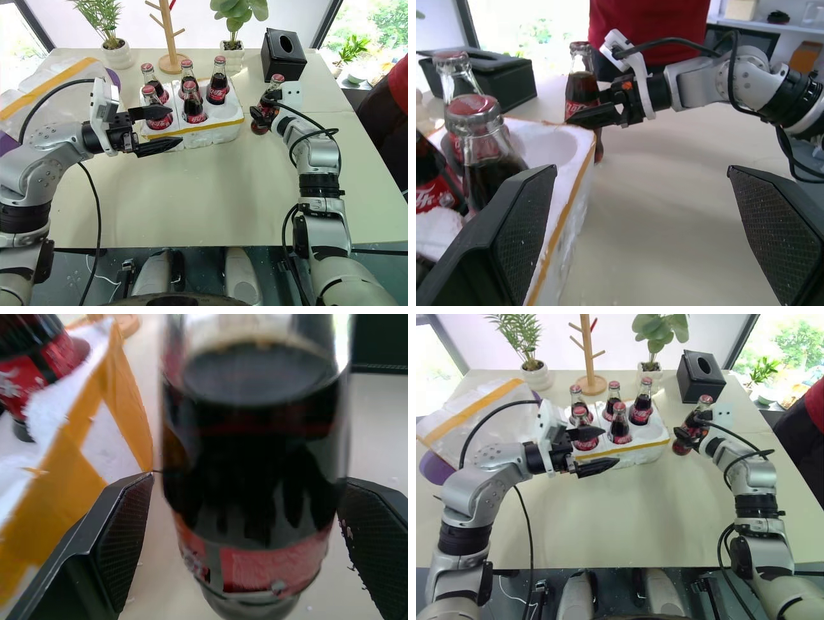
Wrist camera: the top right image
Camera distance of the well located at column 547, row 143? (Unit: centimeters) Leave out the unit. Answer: 27.9
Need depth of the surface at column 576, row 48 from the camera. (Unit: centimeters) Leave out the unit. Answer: 30.3
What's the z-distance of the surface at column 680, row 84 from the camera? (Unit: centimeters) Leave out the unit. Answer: 30.5
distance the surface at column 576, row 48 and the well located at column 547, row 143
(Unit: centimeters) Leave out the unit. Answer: 12.2
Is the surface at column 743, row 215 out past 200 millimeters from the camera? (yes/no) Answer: no
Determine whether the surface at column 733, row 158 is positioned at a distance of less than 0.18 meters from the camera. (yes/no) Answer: no
